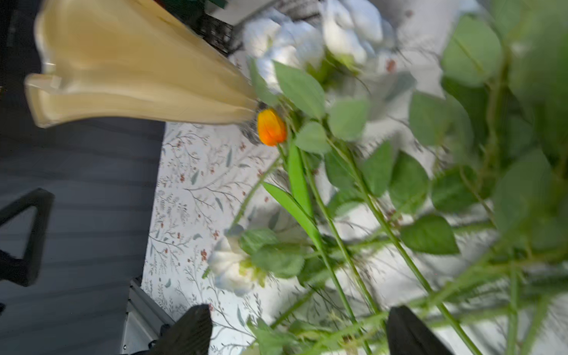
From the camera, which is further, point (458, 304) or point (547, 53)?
point (458, 304)

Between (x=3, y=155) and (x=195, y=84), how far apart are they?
1.538ft

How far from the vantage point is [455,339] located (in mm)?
185

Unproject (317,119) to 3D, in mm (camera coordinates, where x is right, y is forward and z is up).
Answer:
(31, 233, 50)

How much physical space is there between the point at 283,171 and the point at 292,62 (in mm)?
131

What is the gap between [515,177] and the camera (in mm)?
144

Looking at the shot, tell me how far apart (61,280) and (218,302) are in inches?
15.35

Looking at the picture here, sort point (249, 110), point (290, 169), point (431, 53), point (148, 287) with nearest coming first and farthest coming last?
point (431, 53) → point (290, 169) → point (249, 110) → point (148, 287)

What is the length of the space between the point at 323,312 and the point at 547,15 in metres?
0.27

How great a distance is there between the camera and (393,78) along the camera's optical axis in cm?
24.0

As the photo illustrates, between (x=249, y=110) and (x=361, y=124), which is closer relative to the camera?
(x=361, y=124)

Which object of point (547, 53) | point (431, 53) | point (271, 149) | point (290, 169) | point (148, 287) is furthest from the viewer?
point (148, 287)

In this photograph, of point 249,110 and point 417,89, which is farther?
point 249,110

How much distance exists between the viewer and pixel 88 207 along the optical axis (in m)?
0.58

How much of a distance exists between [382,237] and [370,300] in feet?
0.17

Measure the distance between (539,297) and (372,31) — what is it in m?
0.21

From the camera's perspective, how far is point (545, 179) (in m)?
0.13

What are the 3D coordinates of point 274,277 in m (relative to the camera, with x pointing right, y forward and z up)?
(-0.010, 0.320, -0.115)

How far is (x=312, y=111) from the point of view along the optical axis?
0.23m

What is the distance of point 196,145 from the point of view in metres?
0.51

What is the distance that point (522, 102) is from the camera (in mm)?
140

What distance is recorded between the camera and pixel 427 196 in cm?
20.8

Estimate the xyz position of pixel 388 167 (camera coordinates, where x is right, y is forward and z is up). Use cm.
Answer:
(9.0, 21.4, 0.8)
